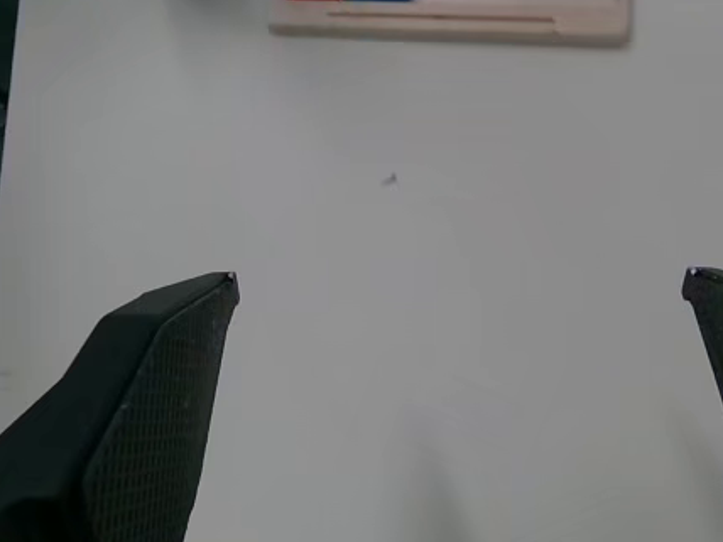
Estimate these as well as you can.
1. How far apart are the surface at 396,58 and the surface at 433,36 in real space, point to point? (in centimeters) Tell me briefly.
2.1 centimeters or so.
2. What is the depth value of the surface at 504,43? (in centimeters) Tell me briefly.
It's 30.6 centimeters away.
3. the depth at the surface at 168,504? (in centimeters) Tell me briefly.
Roughly 7.5 centimeters from the viewpoint.
